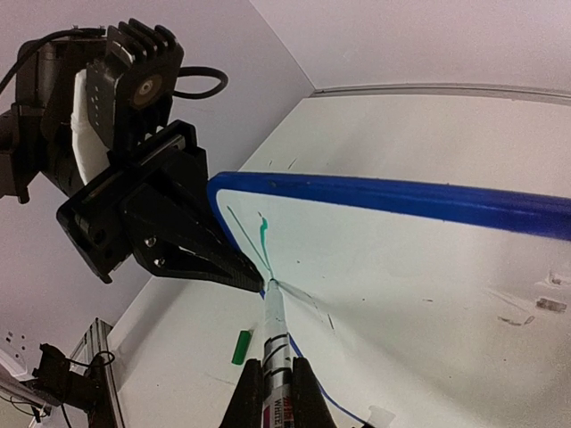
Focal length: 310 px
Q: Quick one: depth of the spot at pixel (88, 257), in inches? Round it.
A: 6 in
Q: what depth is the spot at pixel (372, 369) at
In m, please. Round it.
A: 0.12 m
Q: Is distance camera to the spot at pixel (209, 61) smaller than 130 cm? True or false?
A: true
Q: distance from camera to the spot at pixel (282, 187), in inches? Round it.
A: 4 in
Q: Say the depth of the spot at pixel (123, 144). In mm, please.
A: 122 mm
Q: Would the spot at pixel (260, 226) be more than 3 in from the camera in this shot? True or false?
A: true
